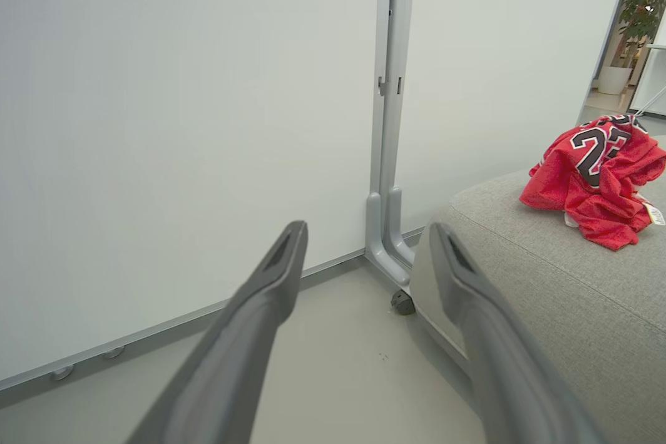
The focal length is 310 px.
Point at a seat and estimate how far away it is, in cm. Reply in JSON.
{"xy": [584, 312], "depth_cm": 33.9}
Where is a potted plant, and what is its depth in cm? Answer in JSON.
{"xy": [637, 25], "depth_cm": 360.5}
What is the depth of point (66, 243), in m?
0.438
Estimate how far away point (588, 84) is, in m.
1.145
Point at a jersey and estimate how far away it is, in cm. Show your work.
Position in the image: (596, 182)
Opposite edges: (575, 227), (636, 120)
Apparent size = √((636 - 575)² + (227 - 120)²) = 123 px
True size ≈ 15.6 cm
Distance from the camera = focal length × true size / apparent size = 310 × 15.6 / 123 = 39.3 cm
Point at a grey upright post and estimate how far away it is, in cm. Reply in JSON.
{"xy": [387, 125], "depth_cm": 68.9}
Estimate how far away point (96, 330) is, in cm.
51.5
